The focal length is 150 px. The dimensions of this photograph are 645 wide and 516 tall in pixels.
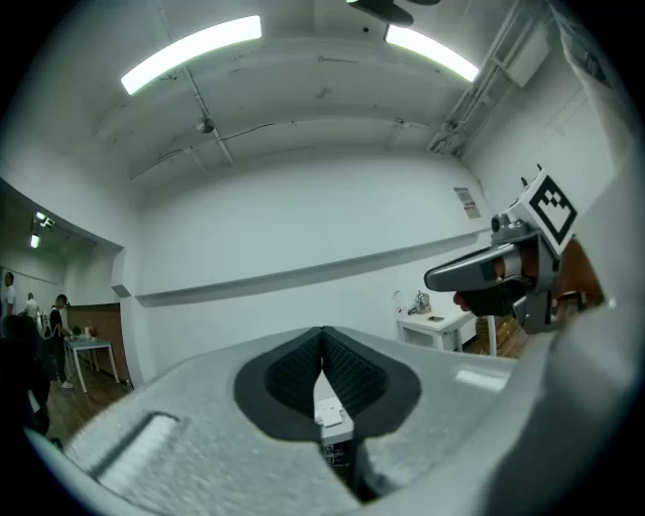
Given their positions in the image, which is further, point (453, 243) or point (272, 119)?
point (453, 243)

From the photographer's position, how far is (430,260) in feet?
5.36

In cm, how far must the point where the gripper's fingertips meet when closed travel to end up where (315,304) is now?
141.5

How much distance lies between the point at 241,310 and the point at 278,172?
1.65 meters

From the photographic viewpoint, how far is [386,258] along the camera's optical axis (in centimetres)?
161.4

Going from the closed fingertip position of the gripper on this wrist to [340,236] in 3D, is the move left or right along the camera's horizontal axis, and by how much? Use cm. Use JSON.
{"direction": "right", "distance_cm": 17.9}

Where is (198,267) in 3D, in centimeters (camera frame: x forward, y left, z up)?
(134.8, 130.7, -13.4)

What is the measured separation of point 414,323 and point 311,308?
952 mm

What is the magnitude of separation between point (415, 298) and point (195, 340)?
2512 mm

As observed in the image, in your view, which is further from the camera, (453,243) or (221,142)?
(453,243)

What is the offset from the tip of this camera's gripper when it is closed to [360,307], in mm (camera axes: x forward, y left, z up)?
(1347, -383, -481)

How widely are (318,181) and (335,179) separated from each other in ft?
0.65

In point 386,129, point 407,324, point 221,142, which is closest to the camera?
point 407,324

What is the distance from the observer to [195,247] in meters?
1.41

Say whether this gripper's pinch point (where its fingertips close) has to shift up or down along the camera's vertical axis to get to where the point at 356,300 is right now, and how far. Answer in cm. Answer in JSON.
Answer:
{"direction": "down", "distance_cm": 41.2}

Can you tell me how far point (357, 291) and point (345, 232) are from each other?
621mm

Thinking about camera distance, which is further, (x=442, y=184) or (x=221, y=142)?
(x=442, y=184)

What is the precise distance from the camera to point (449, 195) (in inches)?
69.86

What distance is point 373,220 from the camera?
5.161 feet

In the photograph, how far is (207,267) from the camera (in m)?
1.35

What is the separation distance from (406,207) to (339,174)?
910 millimetres

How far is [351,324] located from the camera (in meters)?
1.41

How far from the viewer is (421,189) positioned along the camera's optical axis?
5.732 ft

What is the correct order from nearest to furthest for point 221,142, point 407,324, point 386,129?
point 407,324 < point 221,142 < point 386,129

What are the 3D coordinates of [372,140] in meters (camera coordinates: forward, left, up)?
(1.874, -0.753, 1.697)

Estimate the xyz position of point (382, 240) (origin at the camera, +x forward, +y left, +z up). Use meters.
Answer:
(1.511, -0.634, 0.152)

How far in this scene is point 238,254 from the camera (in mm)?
1406
